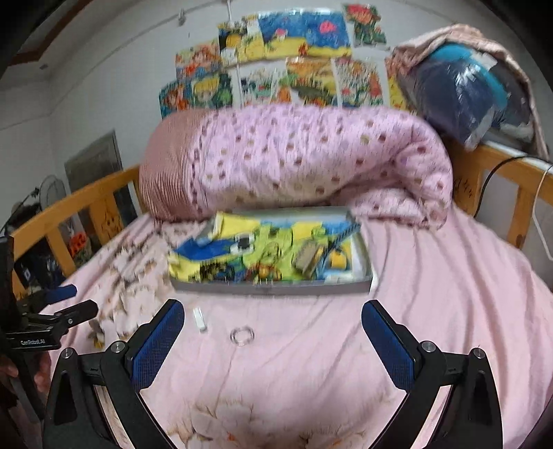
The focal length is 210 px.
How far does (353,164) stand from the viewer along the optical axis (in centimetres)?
41.3

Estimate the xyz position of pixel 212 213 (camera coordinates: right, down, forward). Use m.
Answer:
(-0.163, -0.073, 0.556)

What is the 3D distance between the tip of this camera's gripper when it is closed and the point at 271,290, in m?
0.189

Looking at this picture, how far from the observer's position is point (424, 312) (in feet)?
0.725

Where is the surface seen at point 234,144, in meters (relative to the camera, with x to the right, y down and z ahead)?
(-0.104, -0.258, 0.523)

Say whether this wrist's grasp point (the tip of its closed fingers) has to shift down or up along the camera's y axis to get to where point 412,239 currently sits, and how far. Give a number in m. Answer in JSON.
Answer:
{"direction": "up", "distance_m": 0.039}

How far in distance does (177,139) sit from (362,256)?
0.614 m

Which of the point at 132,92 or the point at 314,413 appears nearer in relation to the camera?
the point at 314,413

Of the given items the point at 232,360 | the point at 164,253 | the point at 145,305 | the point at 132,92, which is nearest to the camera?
the point at 232,360

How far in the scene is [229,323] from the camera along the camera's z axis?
0.286 metres

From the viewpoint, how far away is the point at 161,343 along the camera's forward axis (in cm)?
7.7

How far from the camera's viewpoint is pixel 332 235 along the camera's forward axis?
44.9cm

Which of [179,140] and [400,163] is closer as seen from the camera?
[400,163]

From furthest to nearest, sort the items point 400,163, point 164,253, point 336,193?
1. point 336,193
2. point 164,253
3. point 400,163

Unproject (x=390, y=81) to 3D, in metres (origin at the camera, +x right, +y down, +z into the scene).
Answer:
(0.682, -0.926, 0.835)

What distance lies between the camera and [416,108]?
1.552 ft

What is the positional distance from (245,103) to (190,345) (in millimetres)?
1191

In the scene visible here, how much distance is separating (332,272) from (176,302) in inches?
9.78

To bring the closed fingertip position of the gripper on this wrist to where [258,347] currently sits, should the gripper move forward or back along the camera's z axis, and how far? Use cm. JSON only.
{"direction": "forward", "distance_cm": 11.9}

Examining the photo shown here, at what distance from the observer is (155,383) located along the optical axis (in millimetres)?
194

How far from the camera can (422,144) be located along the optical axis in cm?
34.3

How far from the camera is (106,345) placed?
0.241 meters

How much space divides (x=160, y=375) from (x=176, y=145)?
0.604 metres

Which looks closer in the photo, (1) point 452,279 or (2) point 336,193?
(1) point 452,279

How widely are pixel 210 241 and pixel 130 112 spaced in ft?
4.431

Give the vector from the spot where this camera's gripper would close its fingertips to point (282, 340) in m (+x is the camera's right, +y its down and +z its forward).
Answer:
(0.011, 0.092, 0.123)

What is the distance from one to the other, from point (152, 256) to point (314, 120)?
0.546 m
